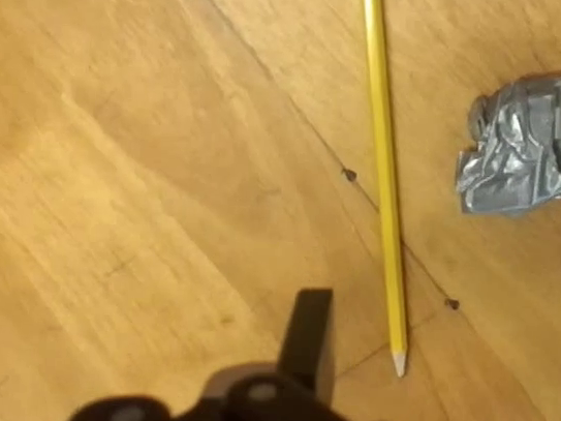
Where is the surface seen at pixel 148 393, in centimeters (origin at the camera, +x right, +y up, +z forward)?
(-6.2, -8.8, 37.6)

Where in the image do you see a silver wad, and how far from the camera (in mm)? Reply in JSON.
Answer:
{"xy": [522, 145], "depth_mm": 259}

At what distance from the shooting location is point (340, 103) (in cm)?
29.8

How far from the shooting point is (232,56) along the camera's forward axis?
1.004 feet

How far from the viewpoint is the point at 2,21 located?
0.333 m

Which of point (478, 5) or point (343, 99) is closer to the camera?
point (478, 5)

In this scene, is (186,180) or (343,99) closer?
(343,99)

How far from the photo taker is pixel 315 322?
14.2cm

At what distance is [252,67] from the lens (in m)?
0.305

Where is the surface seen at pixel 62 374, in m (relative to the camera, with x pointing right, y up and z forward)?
(-0.104, -0.080, 0.388)

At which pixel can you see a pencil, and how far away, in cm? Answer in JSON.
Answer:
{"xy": [381, 145], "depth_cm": 29.2}

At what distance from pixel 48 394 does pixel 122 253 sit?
0.306 feet

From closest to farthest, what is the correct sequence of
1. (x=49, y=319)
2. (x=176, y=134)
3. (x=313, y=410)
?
(x=313, y=410) < (x=176, y=134) < (x=49, y=319)

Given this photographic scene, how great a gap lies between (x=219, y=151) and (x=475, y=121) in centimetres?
10.8

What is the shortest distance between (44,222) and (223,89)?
0.361 feet

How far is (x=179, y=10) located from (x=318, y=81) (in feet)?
0.202

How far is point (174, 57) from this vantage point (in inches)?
12.38

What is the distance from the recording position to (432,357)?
321mm

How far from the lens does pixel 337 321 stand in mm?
331
